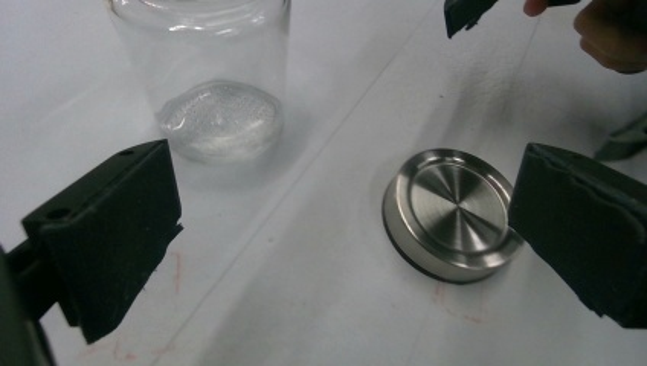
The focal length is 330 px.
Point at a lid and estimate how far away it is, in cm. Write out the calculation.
Pixel: (455, 240)
Edges: (399, 172), (507, 262)
Apparent size = √((507 − 399)² + (262 − 172)²) = 141 px
True size ≈ 6.8 cm
Depth = focal length × true size ÷ apparent size = 330 × 6.8 ÷ 141 = 15.9 cm
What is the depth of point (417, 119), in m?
0.228
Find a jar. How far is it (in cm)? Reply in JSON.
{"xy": [208, 44], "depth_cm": 22.3}
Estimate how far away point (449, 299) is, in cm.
16.4
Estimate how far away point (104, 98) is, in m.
0.202
